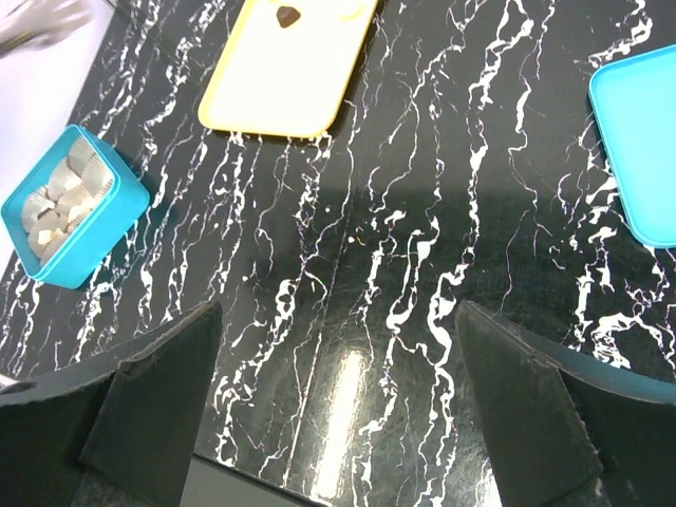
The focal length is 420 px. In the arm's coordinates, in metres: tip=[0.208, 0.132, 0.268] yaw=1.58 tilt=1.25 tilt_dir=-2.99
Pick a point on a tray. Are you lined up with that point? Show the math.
Tray: pixel (632, 90)
Going straight down, the gripper lands at: (451, 370)
Gap right in the picture ≈ 0.192 m
Gap up in the picture ≈ 0.245 m
Picture right, in the arm's axes = (cos(yaw), sin(yaw)) = (cos(1.58), sin(1.58)) = (-0.009, 1.000)
Picture up, in the arm's axes = (-sin(yaw), cos(yaw)) = (-1.000, -0.009)
Move = gap right × picture right + gap up × picture up = 0.192 × (-0.009, 1.000) + 0.245 × (-1.000, -0.009) = (-0.247, 0.190) m
Target = tip + move = (0.208, 0.132) + (-0.247, 0.190) = (-0.039, 0.322) m
Length of the move = √((-0.247)² + 0.190²) = 0.312 m
Lined up (within 0.02 m)? 0.312 ≥ 0.02, so no
